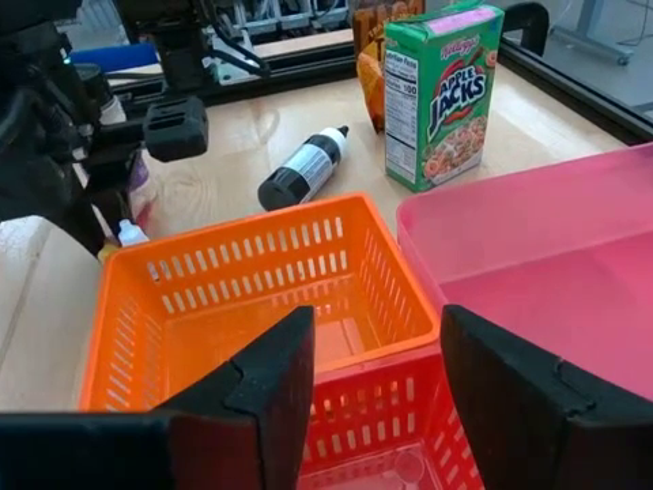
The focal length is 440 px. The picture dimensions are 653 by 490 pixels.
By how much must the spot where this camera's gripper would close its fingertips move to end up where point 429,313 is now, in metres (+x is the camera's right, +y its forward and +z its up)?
(0.031, 0.078, -0.010)

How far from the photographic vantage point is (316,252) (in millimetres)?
275

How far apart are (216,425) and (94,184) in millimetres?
286

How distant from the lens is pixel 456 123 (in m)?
0.326

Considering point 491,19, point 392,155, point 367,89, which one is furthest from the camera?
point 367,89

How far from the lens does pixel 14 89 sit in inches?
9.06

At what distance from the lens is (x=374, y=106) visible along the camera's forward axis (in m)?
0.404

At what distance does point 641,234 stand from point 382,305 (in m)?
0.190

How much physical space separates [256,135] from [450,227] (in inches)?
10.44

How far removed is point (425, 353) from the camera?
6.95 inches

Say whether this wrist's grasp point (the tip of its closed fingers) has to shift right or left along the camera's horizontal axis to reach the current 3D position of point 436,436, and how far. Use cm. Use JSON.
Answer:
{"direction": "right", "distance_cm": 3.5}

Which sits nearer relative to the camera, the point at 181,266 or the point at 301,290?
the point at 181,266

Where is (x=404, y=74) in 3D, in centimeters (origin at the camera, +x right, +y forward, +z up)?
(5.2, 29.4, 11.4)

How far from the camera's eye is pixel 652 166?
258 millimetres

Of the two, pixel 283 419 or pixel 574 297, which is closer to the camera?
pixel 283 419

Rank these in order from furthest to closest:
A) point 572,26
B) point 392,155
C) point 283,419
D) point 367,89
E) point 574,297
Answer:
point 572,26 > point 367,89 > point 392,155 > point 574,297 > point 283,419

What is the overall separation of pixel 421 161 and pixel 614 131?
0.641 feet

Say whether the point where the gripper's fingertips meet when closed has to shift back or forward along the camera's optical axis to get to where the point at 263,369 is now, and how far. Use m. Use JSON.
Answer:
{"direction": "back", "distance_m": 0.038}

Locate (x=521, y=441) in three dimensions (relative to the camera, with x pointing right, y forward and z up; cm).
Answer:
(3.1, 6.8, -3.1)

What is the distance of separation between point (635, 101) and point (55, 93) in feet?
8.161

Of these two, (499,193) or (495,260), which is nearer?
(499,193)

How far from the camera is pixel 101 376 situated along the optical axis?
0.190 metres

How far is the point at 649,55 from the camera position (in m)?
2.399

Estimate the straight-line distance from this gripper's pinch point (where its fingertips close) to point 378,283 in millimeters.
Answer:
138

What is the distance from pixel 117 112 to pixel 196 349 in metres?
0.194

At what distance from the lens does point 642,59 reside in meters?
2.365

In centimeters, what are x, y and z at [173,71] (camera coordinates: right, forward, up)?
(-16.9, 48.9, 19.1)
